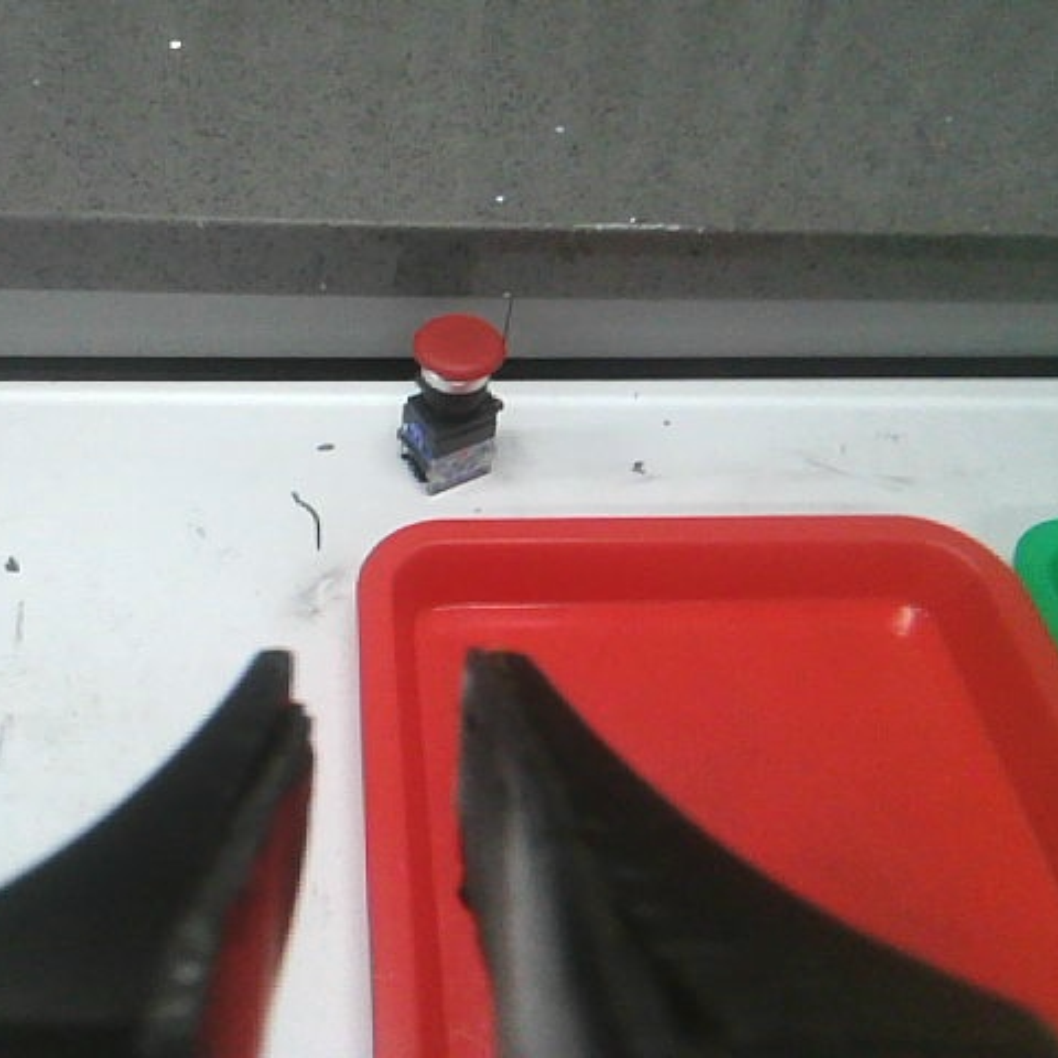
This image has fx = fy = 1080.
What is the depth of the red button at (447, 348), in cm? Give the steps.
Real size ≈ 3.7 cm
Endpoints: (415, 348), (505, 348)
Apparent size = 505 - 415 = 90 px
Distance = focal length * real size / apparent size = 1080 * 3.7 / 90 = 44.4 cm
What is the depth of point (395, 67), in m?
0.555
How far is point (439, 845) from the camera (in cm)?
37.3
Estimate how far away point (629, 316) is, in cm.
51.9
